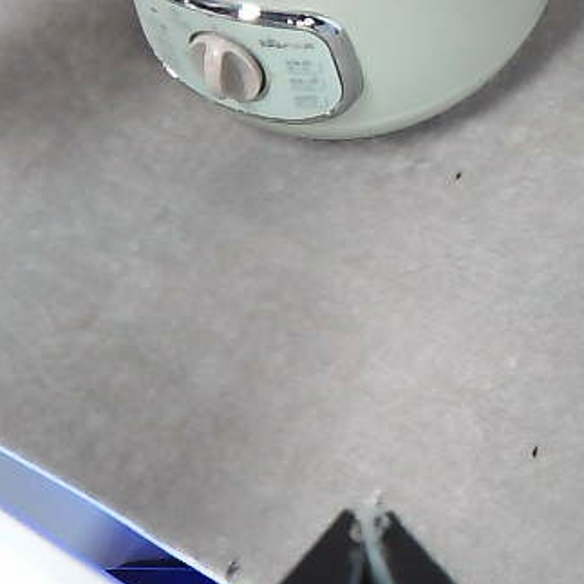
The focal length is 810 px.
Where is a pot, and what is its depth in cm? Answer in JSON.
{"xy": [414, 49], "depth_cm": 40.0}
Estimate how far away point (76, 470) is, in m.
0.436
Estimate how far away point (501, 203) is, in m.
0.456
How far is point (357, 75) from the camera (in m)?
0.399
